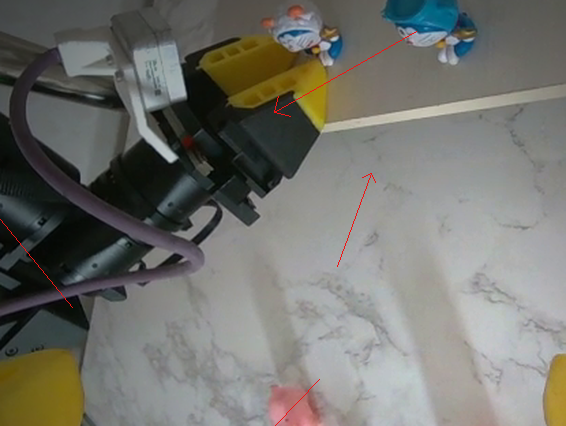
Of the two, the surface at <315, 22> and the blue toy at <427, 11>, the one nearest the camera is the blue toy at <427, 11>.
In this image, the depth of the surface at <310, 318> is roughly 16 inches.
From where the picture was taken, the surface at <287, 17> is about 11 inches away.
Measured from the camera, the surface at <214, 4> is 23 inches away.
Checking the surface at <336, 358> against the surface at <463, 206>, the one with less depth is the surface at <463, 206>.
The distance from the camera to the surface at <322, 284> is 16 inches.
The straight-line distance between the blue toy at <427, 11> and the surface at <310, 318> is 10 inches.
